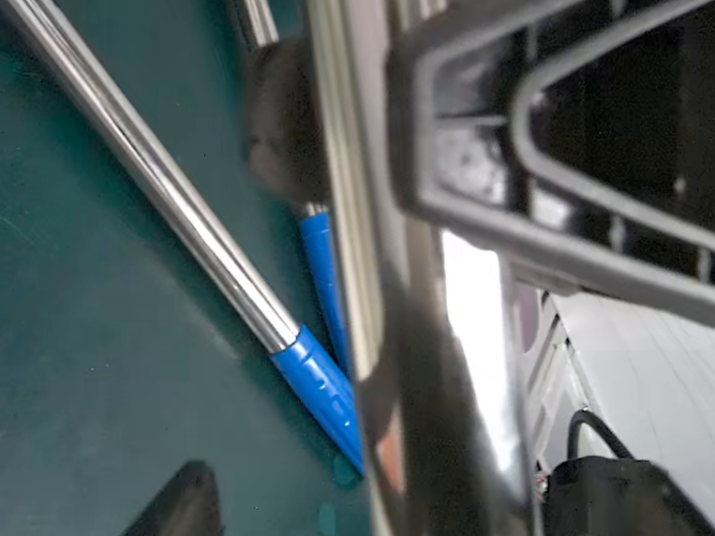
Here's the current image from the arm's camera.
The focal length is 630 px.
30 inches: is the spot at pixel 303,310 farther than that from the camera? No
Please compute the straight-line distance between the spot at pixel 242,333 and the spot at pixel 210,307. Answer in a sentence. It comes to 0.9 inches.
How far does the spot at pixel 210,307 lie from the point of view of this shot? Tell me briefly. Maybe 14.1 inches.
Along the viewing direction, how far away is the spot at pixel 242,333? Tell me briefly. About 14.6 inches.
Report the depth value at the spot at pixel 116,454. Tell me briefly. Looks like 12.0 inches.
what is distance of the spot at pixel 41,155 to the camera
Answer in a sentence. Its depth is about 11.9 inches.
